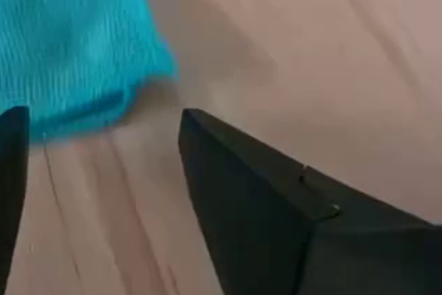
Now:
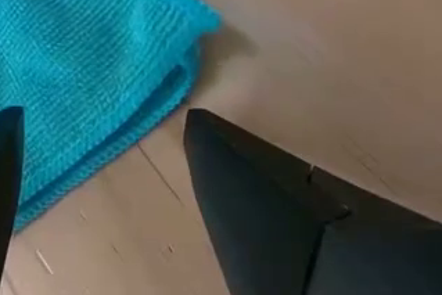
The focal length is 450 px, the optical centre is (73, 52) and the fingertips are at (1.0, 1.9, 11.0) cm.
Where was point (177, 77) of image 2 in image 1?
[114, 101]
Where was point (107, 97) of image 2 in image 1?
[39, 89]
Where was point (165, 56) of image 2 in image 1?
[113, 77]
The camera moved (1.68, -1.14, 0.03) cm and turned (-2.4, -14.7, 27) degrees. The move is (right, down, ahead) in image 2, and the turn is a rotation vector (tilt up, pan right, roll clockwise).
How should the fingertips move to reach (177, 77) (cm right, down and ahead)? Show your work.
Match in image 1: (114, 101)
Lens distortion: small
With the camera's turn undone = (114, 101) rotated by (2.4, 14.7, -27) degrees = (246, 32)
Shift in x = 246 - 177 = 69 px
Pixels from centre = 246 - 73 = 173 px
Depth = (focal length × move right - pixels from centre × move ahead) / shift = (450 × 1.68 - 173 × 0.03) / 69 = (756 - 5.19) / 69 = 750.81 / 69 = 10.9 cm
Right of the camera = (x - centre x) × depth / focal length = (177 - 73) × 10.9 / 450 = 2.5 cm
Down from the camera = (y - centre y) × depth / focal length = (77 - 52) × 10.9 / 450 = 0.6 cm
From the fingertips = (right, down, depth) - fingertips = (2.5, 0.6, 10.9) - (1.0, 1.9, 11.0) = (1.5, -1.3, -0.1) cm
Between the fingers? maybe
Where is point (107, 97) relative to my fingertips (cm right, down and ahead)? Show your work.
Match in image 1: (39, 89)
Lens distortion: small
With the camera's turn undone = (39, 89) rotated by (2.4, 14.7, -27) degrees = (168, 56)
Shift in x = 168 - 107 = 61 px
Pixels from centre = 168 - 73 = 95 px
Depth = (focal length × move right - pixels from centre × move ahead) / shift = (450 × 1.68 - 95 × 0.03) / 61 = (756 - 2.85) / 61 = 753.15 / 61 = 12.3 cm
Right of the camera = (x - centre x) × depth / focal length = (107 - 73) × 12.3 / 450 = 0.9 cm
Down from the camera = (y - centre y) × depth / focal length = (97 - 52) × 12.3 / 450 = 1.2 cm
From the fingertips = (right, down, depth) - fingertips = (0.9, 1.2, 12.3) - (1.0, 1.9, 11.0) = (-0.1, -0.7, 1.3) cm
Between the fingers? maybe
